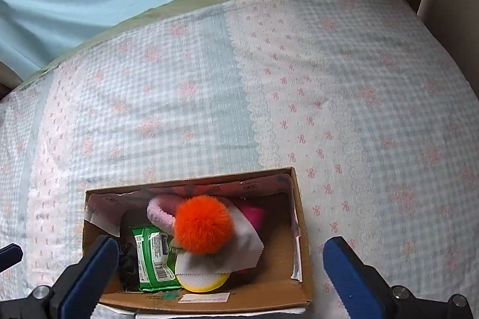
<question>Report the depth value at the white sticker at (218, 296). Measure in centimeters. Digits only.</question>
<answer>29.6</answer>
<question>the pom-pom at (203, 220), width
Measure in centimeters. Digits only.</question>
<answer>7.1</answer>
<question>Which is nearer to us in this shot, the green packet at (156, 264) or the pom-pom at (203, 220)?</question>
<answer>pom-pom</answer>
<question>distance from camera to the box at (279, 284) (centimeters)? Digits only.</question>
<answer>30.9</answer>
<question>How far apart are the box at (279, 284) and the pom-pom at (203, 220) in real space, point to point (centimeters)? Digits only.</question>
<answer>14.4</answer>
